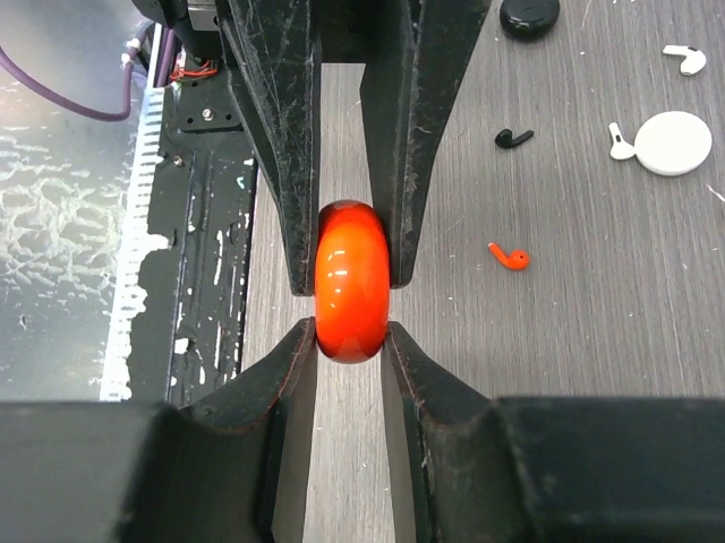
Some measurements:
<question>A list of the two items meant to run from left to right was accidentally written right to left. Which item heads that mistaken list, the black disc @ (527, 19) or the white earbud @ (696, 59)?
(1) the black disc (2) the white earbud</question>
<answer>2</answer>
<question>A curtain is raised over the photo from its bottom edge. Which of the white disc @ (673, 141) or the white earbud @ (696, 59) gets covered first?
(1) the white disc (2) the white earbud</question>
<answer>1</answer>
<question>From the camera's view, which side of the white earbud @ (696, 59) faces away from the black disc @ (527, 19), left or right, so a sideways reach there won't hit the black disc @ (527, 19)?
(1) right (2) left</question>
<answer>1</answer>
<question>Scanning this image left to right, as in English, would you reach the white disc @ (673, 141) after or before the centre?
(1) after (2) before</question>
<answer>1</answer>
